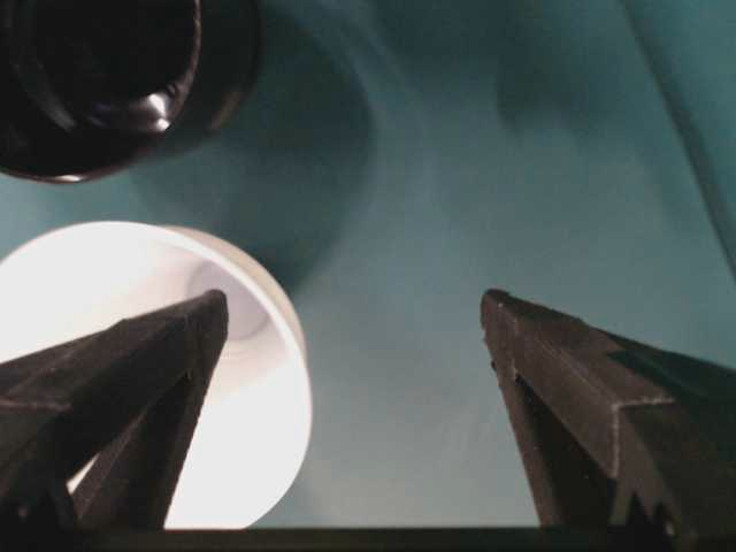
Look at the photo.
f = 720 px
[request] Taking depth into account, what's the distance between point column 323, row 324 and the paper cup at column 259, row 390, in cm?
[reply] About 3.0 cm, straight-line.
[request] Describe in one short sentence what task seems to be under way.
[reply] The gripper seems to be reaching to grasp a white cup by its rim or wall.
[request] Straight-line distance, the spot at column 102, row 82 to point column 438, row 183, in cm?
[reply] The distance is about 10.7 cm.
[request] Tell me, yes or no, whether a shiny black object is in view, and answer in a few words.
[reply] Yes, at the upper left.
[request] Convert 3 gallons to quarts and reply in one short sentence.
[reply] Three gallons is equal to 12 quarts.
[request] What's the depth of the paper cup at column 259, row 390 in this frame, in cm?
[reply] Its depth is about 23.2 cm.
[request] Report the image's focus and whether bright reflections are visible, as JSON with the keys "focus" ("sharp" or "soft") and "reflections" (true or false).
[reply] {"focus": "soft", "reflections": true}
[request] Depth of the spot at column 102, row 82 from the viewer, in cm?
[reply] Depth: 21.8 cm.
